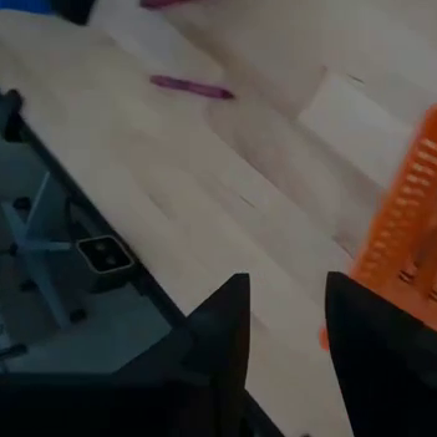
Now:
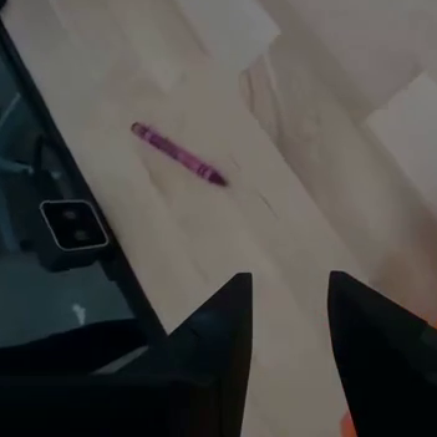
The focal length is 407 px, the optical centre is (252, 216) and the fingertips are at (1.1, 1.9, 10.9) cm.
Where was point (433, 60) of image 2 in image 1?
[335, 60]
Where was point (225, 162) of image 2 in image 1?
[208, 177]
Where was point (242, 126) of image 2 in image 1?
[213, 146]
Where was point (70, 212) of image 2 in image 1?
[100, 245]
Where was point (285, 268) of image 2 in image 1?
[271, 248]
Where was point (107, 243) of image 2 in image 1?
[132, 264]
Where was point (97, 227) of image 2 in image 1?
[122, 253]
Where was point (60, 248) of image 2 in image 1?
[96, 272]
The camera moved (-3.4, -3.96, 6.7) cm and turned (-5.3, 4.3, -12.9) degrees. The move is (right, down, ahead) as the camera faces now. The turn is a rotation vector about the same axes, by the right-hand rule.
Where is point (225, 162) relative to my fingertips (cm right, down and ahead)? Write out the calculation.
Same point in image 1: (208, 177)
Lens distortion: small
Without the rotation = (208, 177) rotated by (5.3, -4.3, 12.9) degrees = (191, 126)
Disparity in y = 126 - 162 = -36 px
Pixels from centre = 126 - 216 = -90 px
Depth = (focal length * move down - pixels from centre * move ahead) / disparity = (407 * (-3.96) - (-90) * 6.7) / (-36) = (-1611.72 - (-603)) / (-36) = -1008.72 / (-36) = 28.0 cm
Right of the camera = (x - centre x) * depth / focal length = (225 - 252) * 28.0 / 407 = -1.9 cm
Down from the camera = (y - centre y) * depth / focal length = (162 - 216) * 28.0 / 407 = -3.7 cm
From the fingertips = (right, down, depth) - fingertips = (-1.9, -3.7, 28.0) - (1.1, 1.9, 10.9) = (-3.0, -5.6, 17.1) cm
Between the fingers? no
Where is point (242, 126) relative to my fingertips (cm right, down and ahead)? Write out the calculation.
Same point in image 1: (213, 146)
Lens distortion: small
Without the rotation = (213, 146) rotated by (5.3, -4.3, 12.9) degrees = (202, 95)
Disparity in x = 202 - 242 = -40 px
Pixels from centre = 202 - 252 = -50 px
Depth = (focal length * move right - pixels from centre * move ahead) / disparity = (407 * (-3.4) - (-50) * 6.7) / (-40) = (-1383.8 - (-335)) / (-40) = -1048.8 / (-40) = 26.2 cm
Right of the camera = (x - centre x) * depth / focal length = (242 - 252) * 26.2 / 407 = -0.6 cm
Down from the camera = (y - centre y) * depth / focal length = (126 - 216) * 26.2 / 407 = -5.8 cm
From the fingertips = (right, down, depth) - fingertips = (-0.6, -5.8, 26.2) - (1.1, 1.9, 10.9) = (-1.7, -7.7, 15.3) cm
Between the fingers? no
